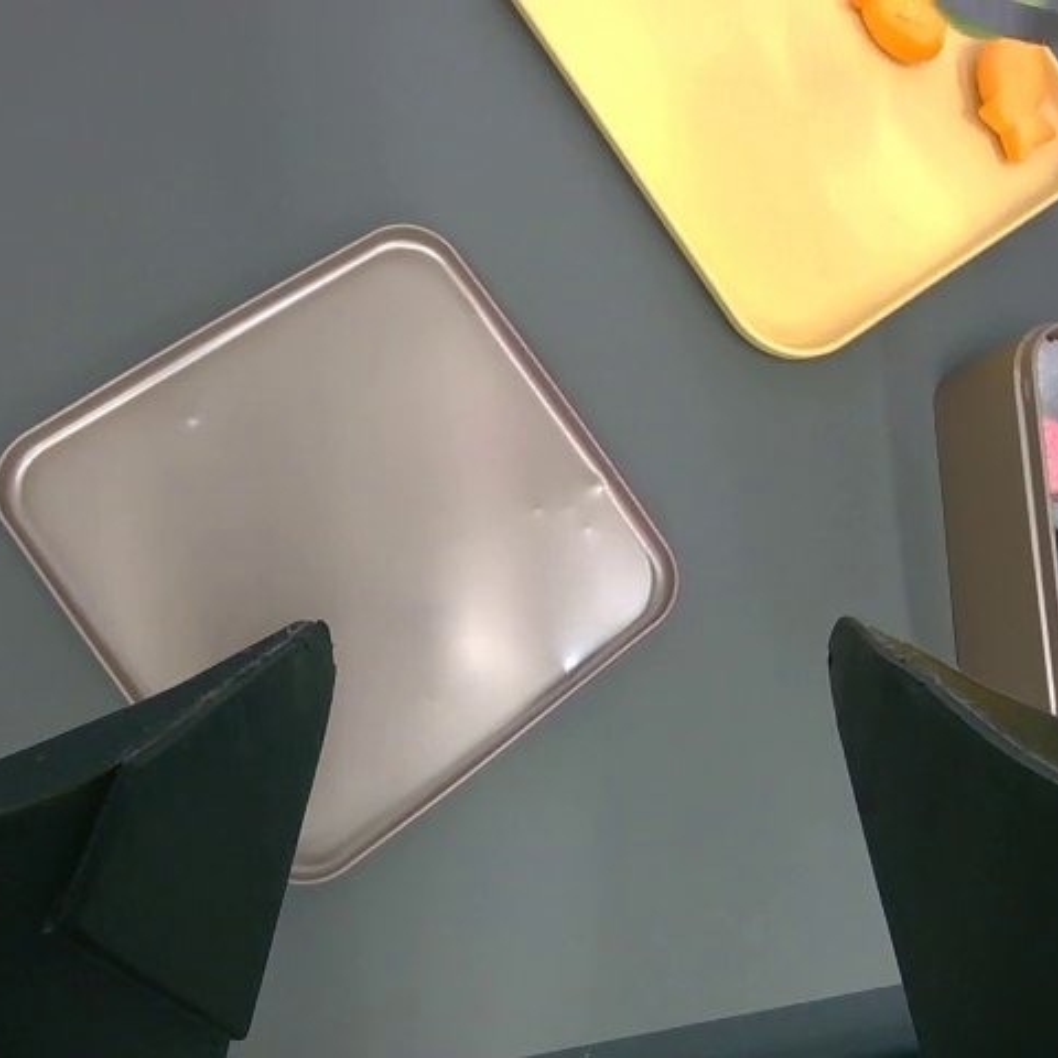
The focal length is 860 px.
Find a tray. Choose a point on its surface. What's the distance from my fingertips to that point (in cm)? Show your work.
Where the fingertips would meet: at (578, 641), depth ≈ 14.9 cm
Tray: at (353, 452), depth ≈ 32.5 cm
Ahead = object depth − fingertip depth = 32.5 − 14.9 = 17.6 cm
Right of the fingertips ≈ -8.4 cm
Down from the fingertips ≈ -4.8 cm
Straight-line distance = √(ahead² + right² + down²) = √(17.6² + (-8.4)² + (-4.8)²) = 20.1 cm
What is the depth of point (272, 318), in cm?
32.5
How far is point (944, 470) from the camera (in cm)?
37.5
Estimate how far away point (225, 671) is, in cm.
11.8
